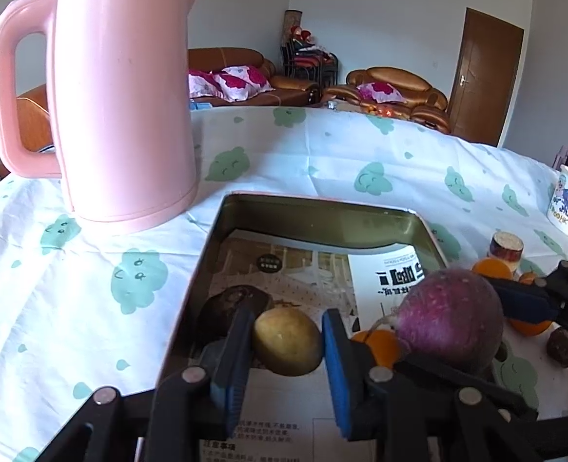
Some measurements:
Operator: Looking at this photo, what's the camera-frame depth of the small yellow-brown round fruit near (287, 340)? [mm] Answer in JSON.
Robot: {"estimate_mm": 99}
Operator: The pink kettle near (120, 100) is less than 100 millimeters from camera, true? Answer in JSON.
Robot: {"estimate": false}
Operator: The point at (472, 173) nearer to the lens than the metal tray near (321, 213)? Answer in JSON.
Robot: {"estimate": false}
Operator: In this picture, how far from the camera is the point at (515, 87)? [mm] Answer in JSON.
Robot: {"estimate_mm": 2810}
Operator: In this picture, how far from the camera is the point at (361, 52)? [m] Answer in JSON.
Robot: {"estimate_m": 3.601}
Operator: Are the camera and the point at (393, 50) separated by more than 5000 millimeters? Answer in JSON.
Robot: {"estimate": false}
